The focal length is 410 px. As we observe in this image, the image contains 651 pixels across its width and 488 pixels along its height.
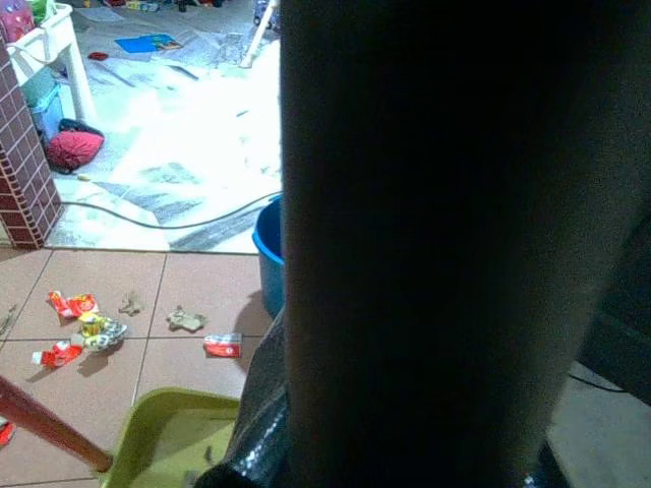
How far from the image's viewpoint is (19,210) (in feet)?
3.161

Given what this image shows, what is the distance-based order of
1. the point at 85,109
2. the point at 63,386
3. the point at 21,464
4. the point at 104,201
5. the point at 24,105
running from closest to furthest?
the point at 21,464
the point at 63,386
the point at 24,105
the point at 104,201
the point at 85,109

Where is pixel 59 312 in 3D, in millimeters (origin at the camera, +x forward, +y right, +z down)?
(923, -593, 163)

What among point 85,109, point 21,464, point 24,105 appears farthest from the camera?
point 85,109

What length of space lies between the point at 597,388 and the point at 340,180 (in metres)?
1.173

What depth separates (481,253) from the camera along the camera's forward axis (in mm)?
59

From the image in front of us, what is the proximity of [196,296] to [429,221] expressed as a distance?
101.9cm

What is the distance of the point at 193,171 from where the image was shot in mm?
1397

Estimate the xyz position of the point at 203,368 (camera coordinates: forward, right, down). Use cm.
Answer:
(87.7, -25.6, 27.4)

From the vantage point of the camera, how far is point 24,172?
3.148ft

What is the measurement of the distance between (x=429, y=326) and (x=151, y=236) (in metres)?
1.192

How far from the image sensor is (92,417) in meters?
0.775

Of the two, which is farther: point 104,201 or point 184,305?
point 104,201

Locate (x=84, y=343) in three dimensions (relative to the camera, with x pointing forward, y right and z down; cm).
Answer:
(86.7, -50.4, 21.8)

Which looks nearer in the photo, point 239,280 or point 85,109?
point 239,280

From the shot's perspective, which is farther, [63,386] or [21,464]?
[63,386]

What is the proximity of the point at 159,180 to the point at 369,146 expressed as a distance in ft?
4.578

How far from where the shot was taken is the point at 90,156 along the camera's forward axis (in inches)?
52.33

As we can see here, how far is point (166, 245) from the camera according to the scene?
3.713 ft

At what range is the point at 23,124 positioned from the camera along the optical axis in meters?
0.953

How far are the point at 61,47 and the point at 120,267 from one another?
27.74 inches

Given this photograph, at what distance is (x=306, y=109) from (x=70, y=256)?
3.868 feet

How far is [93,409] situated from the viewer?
2.577 ft
